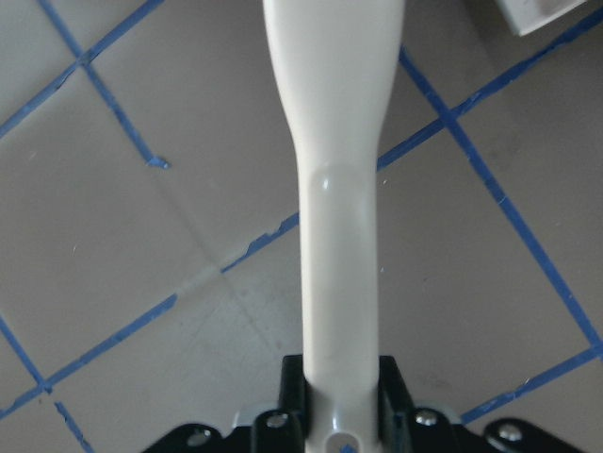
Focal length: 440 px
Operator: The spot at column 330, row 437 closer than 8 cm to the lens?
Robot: no
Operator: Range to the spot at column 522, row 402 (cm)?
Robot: 39.2
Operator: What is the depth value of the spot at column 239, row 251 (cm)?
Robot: 40.8
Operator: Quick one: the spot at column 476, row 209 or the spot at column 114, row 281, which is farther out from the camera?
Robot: spot at column 114, row 281
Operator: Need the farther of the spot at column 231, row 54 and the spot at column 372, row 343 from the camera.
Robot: spot at column 231, row 54
